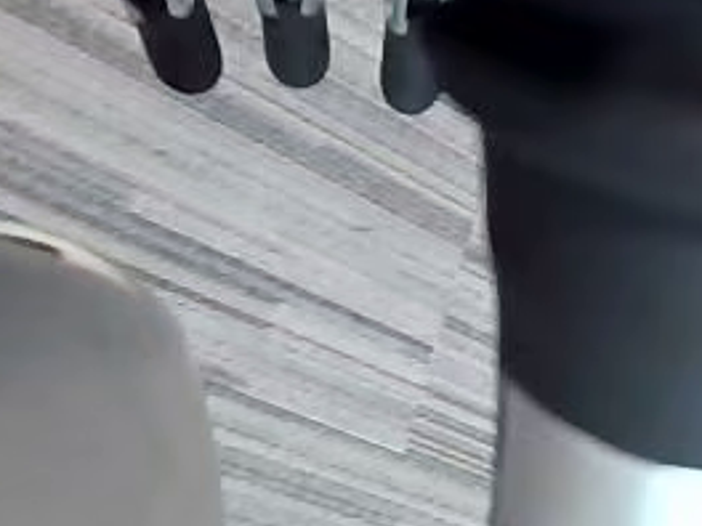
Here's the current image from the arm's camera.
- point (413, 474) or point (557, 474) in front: Point (557, 474)
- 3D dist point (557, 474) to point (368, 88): 53 cm
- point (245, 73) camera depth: 54 cm
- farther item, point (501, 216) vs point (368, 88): Point (368, 88)
